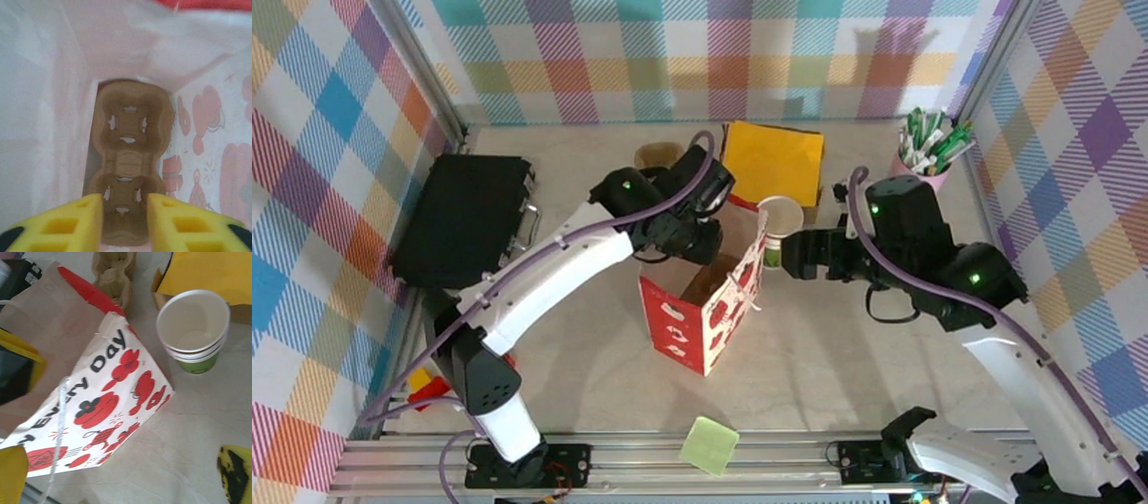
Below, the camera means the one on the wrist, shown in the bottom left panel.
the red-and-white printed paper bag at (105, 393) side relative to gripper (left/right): Left.
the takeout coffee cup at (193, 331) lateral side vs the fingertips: Right.
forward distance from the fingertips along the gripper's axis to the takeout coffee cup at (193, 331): 10.8 in.
